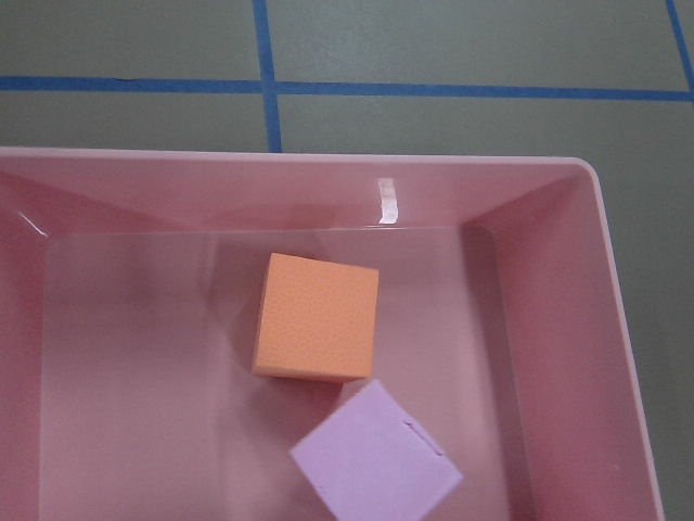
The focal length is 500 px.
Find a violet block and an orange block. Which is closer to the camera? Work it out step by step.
Violet block: at (370, 460), depth: about 25.0 cm
Orange block: at (319, 304), depth: about 27.6 cm
Compare the depths: 25.0 < 27.6
Closer: violet block
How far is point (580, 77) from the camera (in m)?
0.43
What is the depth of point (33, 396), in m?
0.28
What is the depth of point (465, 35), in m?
0.41
